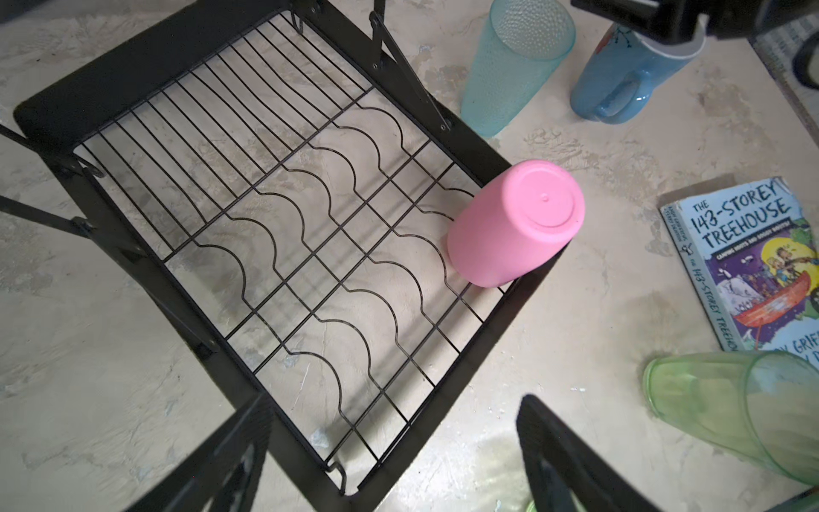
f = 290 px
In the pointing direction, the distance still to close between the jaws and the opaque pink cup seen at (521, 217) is 12 cm.
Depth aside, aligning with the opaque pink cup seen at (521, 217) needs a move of 8 cm right and 2 cm up.
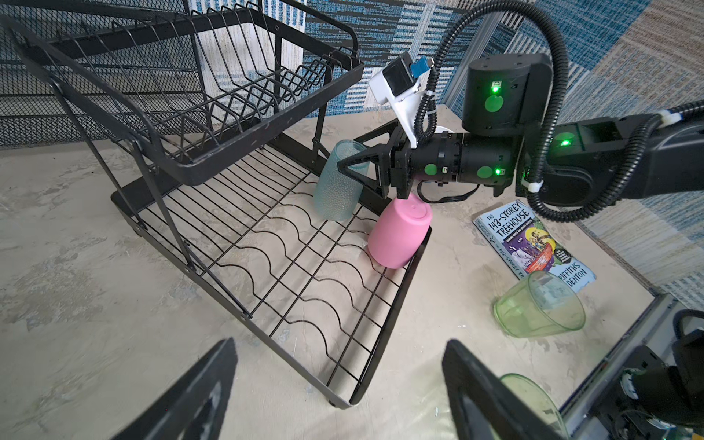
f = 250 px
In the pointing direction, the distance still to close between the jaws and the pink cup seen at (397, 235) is 24 cm.
